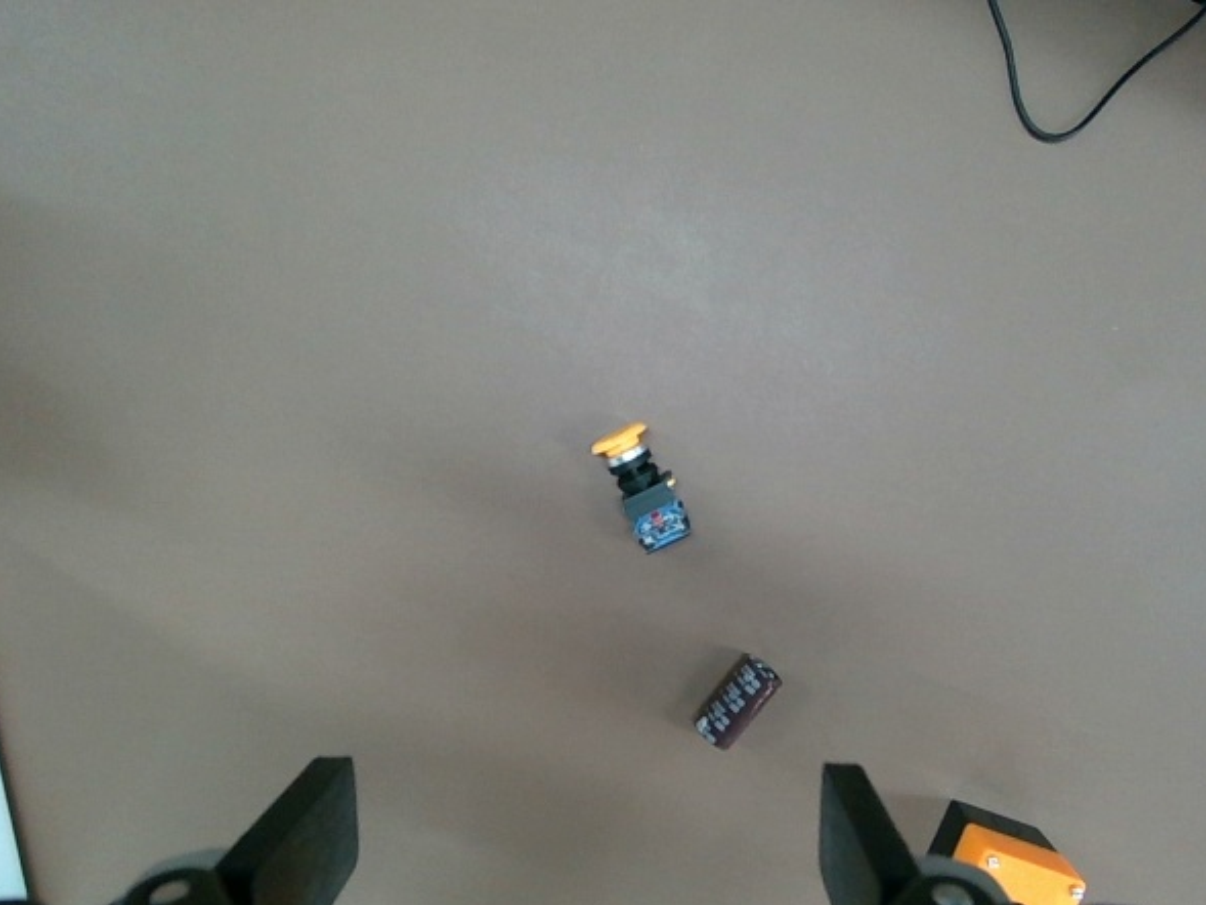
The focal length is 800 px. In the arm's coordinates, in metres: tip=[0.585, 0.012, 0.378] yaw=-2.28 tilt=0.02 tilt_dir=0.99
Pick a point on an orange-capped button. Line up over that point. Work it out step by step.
Orange-capped button: pixel (643, 488)
Going straight down, the gripper lands at: (637, 522)
Gap right in the picture ≈ 0.004 m
Gap up in the picture ≈ 0.022 m
Picture right, in the arm's axes = (cos(yaw), sin(yaw)) = (cos(-2.28), sin(-2.28)) = (-0.651, -0.759)
Picture up, in the arm's axes = (-sin(yaw), cos(yaw)) = (0.759, -0.651)
Move = gap right · picture right + gap up · picture up = 0.004 · (-0.651, -0.759) + 0.022 · (0.759, -0.651) = (0.014, -0.017) m
Goal = tip + move = (0.585, 0.012) + (0.014, -0.017) = (0.599, -0.005) m
Length of the move = √(0.014² + (-0.017)²) = 0.022 m
Already lined up (within 0.02 m)? 0.022 ≥ 0.02, so no
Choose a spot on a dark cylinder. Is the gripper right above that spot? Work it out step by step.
Dark cylinder: pixel (738, 699)
Going straight down, the gripper lands at: (637, 522)
Gap right in the picture ≈ 0.066 m
Gap up in the picture ≈ -0.121 m
Picture right, in the arm's axes = (cos(yaw), sin(yaw)) = (cos(-2.28), sin(-2.28)) = (-0.651, -0.759)
Picture up, in the arm's axes = (-sin(yaw), cos(yaw)) = (0.759, -0.651)
Move = gap right · picture right + gap up · picture up = 0.066 · (-0.651, -0.759) + (-0.121) · (0.759, -0.651) = (-0.135, 0.029) m
Goal = tip + move = (0.585, 0.012) + (-0.135, 0.029) = (0.450, 0.041) m
Length of the move = √((-0.135)² + 0.029²) = 0.138 m
Lined up (within 0.02 m)? 0.138 ≥ 0.02, so no
